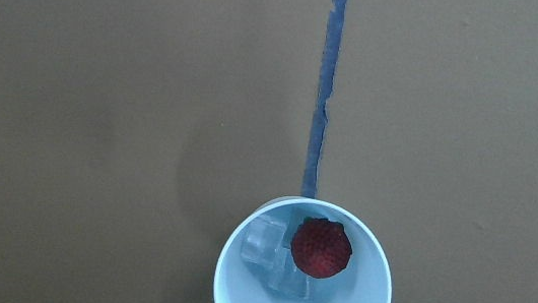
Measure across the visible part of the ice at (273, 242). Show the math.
True size ≈ 4.4 cm
Endpoints: (270, 216), (280, 292)
Apparent size = √((280 - 270)² + (292 - 216)²) = 77 px
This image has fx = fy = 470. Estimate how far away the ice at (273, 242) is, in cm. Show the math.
Depth = focal length · true size / apparent size = 470 · 4.4 / 77 = 26.9 cm
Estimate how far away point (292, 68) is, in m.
0.290
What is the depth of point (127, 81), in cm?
28.9
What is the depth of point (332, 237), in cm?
25.8
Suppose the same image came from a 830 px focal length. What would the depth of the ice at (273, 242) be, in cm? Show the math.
Depth = focal length · true size / apparent size = 830 · 4.4 / 77 = 47.4 cm
